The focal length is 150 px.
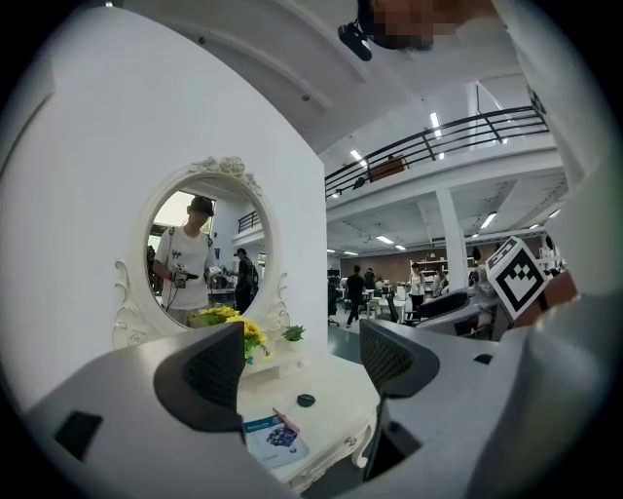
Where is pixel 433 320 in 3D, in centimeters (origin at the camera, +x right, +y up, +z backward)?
(16.6, -9.4, -15.1)

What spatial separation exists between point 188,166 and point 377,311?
12.957 ft

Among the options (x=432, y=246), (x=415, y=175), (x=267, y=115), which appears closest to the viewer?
(x=267, y=115)

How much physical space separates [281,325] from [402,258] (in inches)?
248.28

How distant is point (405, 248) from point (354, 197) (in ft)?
13.998

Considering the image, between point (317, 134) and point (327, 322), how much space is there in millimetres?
4946

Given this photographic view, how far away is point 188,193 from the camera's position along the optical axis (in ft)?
1.311

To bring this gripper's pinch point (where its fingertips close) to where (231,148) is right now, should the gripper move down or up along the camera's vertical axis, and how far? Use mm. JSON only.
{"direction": "up", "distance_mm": 485}

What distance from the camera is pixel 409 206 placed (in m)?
2.618

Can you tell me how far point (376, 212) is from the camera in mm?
2862

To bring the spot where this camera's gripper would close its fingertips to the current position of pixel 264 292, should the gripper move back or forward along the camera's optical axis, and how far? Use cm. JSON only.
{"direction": "forward", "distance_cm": 45.7}

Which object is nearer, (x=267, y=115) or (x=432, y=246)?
(x=267, y=115)

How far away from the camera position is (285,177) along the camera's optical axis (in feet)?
2.419

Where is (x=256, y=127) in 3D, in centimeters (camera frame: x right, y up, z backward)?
(-28.0, 65.1, -61.9)

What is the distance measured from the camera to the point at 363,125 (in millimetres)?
3002

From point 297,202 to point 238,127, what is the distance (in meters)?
0.491

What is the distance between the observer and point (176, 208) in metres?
0.374

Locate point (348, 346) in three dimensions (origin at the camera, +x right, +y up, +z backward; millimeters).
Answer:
(678, -1699, -2267)

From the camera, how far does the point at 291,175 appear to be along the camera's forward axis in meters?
0.778

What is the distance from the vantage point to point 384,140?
3.730 metres

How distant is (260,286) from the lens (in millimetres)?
579

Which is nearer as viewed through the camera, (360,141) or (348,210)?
(348,210)

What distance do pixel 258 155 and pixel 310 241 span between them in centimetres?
52.2

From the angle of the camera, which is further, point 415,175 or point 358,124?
point 358,124

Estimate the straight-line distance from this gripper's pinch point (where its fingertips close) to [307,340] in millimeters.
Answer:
737

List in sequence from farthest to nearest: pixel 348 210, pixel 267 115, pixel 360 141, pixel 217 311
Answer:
pixel 360 141
pixel 348 210
pixel 267 115
pixel 217 311

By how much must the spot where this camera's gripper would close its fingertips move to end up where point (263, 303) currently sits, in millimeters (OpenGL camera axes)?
(-190, -159, -436)
